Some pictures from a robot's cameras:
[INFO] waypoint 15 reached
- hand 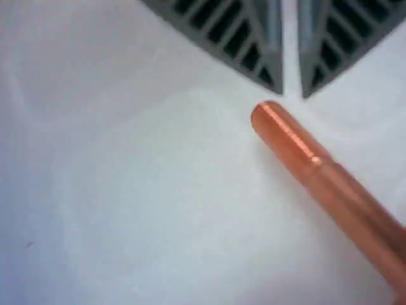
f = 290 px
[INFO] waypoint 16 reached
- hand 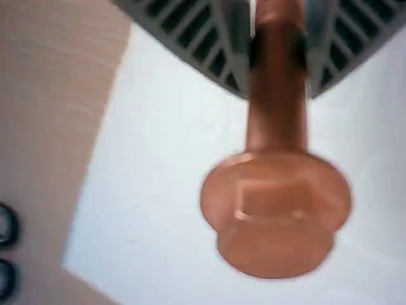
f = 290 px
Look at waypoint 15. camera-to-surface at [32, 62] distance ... 149 millimetres
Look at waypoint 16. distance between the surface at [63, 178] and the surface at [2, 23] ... 151 millimetres
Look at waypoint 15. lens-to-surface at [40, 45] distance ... 147 millimetres
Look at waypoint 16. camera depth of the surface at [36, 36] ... 266 millimetres
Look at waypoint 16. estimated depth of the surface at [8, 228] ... 269 millimetres
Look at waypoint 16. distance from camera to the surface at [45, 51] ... 271 millimetres
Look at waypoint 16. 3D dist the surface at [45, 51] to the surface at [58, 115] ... 60 millimetres
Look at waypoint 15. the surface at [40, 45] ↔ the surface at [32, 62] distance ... 10 millimetres
